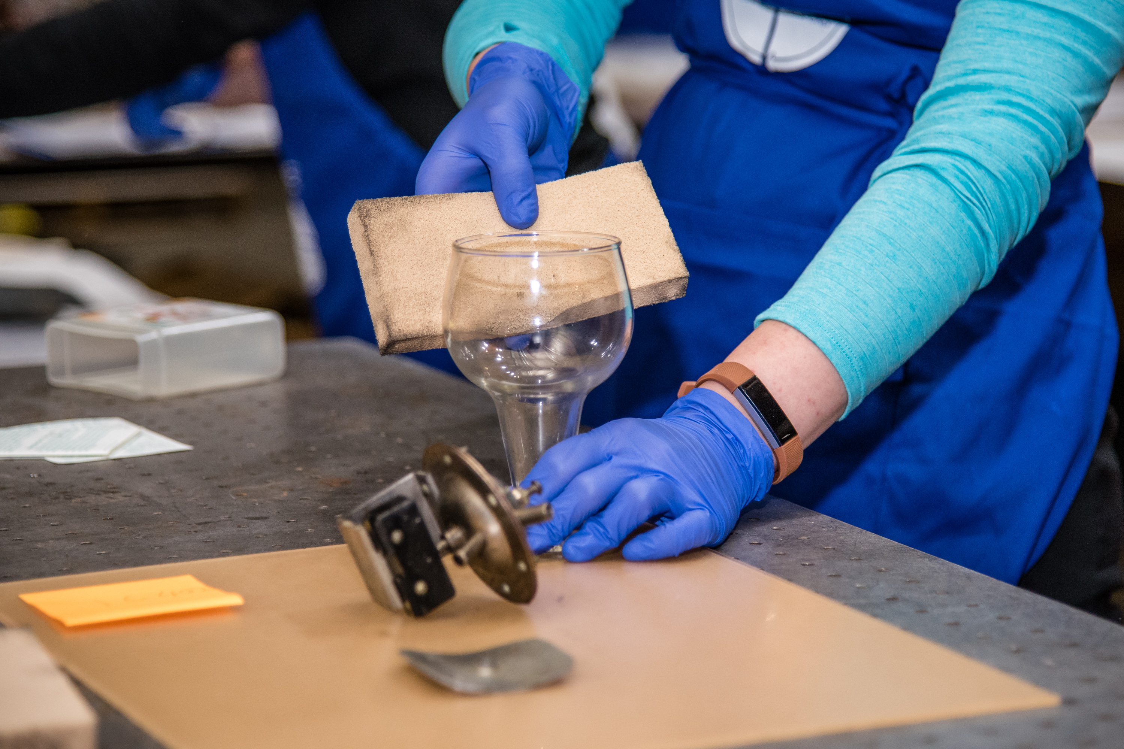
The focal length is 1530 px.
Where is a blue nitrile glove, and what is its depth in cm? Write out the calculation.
Pixel: (653, 482)
Edge pixels: (527, 529), (768, 448)
Span in pixels = √((768 − 527)² + (529 − 448)²) = 254 px
Physical span ≈ 14.2 cm
Depth = focal length × physical span / span in pixels = 1530 × 14.2 / 254 = 85.5 cm
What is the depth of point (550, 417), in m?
0.876
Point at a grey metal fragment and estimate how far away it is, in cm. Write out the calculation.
Pixel: (496, 667)
Edge pixels: (415, 667), (572, 665)
Span in pixels = √((572 − 415)² + (667 − 665)²) = 157 px
Physical span ≈ 7.4 cm
Depth = focal length × physical span / span in pixels = 1530 × 7.4 / 157 = 72.1 cm
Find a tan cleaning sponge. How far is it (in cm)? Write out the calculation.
Pixel: (445, 219)
Edge pixels: (361, 266), (664, 219)
Span in pixels = √((664 − 361)² + (266 − 219)²) = 307 px
Physical span ≈ 18.2 cm
Depth = focal length × physical span / span in pixels = 1530 × 18.2 / 307 = 90.7 cm
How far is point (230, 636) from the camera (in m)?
0.756
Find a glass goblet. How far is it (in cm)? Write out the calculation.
Pixel: (537, 328)
Edge pixels: (517, 483), (540, 232)
Span in pixels = √((540 − 517)² + (483 − 232)²) = 252 px
Physical span ≈ 13.8 cm
Depth = focal length × physical span / span in pixels = 1530 × 13.8 / 252 = 83.8 cm
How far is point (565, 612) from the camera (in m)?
0.788
